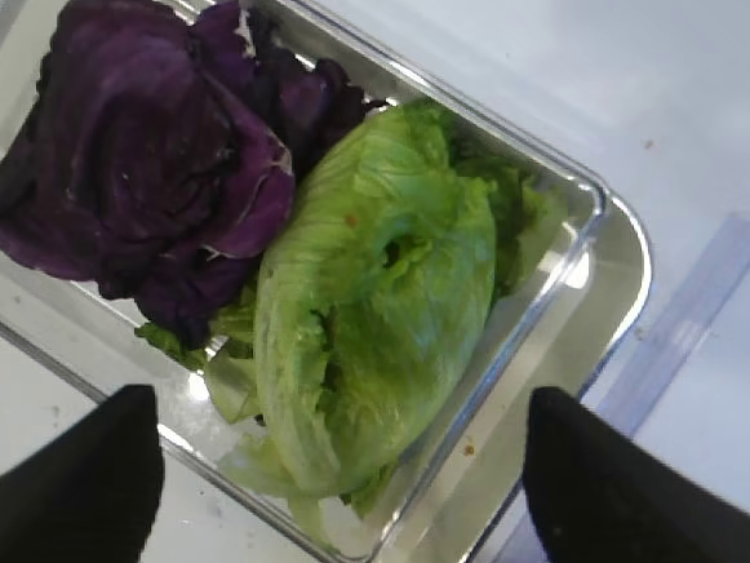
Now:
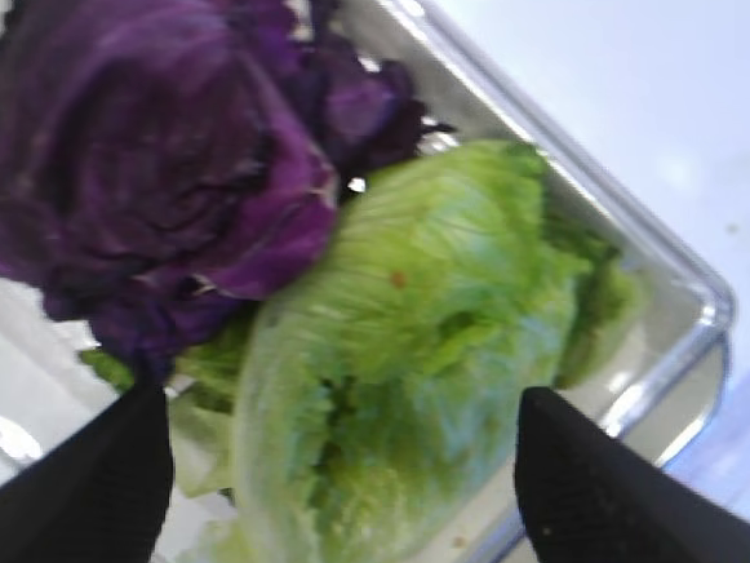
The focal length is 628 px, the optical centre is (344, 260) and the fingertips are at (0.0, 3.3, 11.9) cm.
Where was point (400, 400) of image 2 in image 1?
[373, 317]
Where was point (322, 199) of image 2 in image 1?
[281, 169]
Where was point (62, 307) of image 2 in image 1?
[115, 288]
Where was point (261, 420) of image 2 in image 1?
[272, 350]
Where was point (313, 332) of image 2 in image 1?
[298, 275]
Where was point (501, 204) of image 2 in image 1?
[417, 149]
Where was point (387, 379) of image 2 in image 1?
[358, 301]
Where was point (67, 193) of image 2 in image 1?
[101, 198]
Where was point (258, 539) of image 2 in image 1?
[284, 443]
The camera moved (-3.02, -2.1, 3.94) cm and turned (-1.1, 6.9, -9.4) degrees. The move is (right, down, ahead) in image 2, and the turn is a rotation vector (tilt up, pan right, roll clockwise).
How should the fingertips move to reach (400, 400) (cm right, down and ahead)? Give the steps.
Match in image 1: (373, 317)
Lens distortion: small
Corrected for the turn = (373, 317) rotated by (1.1, -6.9, 9.4) degrees = (289, 303)
Disparity in x = 289 - 400 = -111 px
Pixels from centre = 289 - 344 = -55 px
Depth = (focal length * move right - pixels from centre * move ahead) / disparity = (628 * (-3.02) - (-55) * 3.94) / (-111) = (-1896.56 - (-216.7)) / (-111) = -1679.86 / (-111) = 15.1 cm
Right of the camera = (x - centre x) * depth / focal length = (400 - 344) * 15.1 / 628 = 1.3 cm
Down from the camera = (y - centre y) * depth / focal length = (400 - 260) * 15.1 / 628 = 3.4 cm
From the fingertips = (right, down, depth) - fingertips = (1.3, 3.4, 15.1) - (0.0, 3.3, 11.9) = (1.3, 0.1, 3.2) cm
Between the fingers? no
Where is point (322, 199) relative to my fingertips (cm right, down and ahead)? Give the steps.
Match in image 1: (281, 169)
Lens distortion: small
Corrected for the turn = (281, 169) rotated by (1.1, -6.9, 9.4) degrees = (221, 139)
Disparity in x = 221 - 322 = -101 px
Pixels from centre = 221 - 344 = -123 px
Depth = (focal length * move right - pixels from centre * move ahead) / disparity = (628 * (-3.02) - (-123) * 3.94) / (-101) = (-1896.56 - (-484.62)) / (-101) = -1411.94 / (-101) = 14.0 cm
Right of the camera = (x - centre x) * depth / focal length = (322 - 344) * 14.0 / 628 = -0.5 cm
Down from the camera = (y - centre y) * depth / focal length = (199 - 260) * 14.0 / 628 = -1.4 cm
From the fingertips = (right, down, depth) - fingertips = (-0.5, -1.4, 14.0) - (0.0, 3.3, 11.9) = (-0.5, -4.7, 2.1) cm
Between the fingers? no
